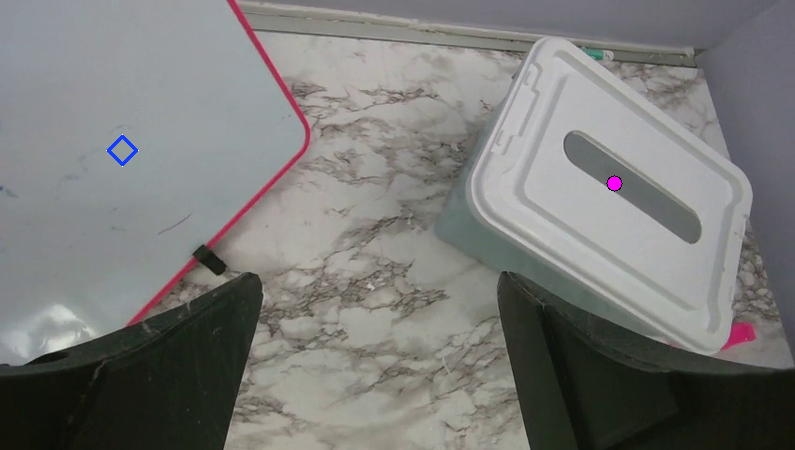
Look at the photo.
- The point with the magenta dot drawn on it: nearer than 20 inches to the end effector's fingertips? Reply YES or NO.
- YES
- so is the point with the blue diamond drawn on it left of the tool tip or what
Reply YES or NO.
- YES
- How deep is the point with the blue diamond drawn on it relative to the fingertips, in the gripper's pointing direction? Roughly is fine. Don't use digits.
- six inches
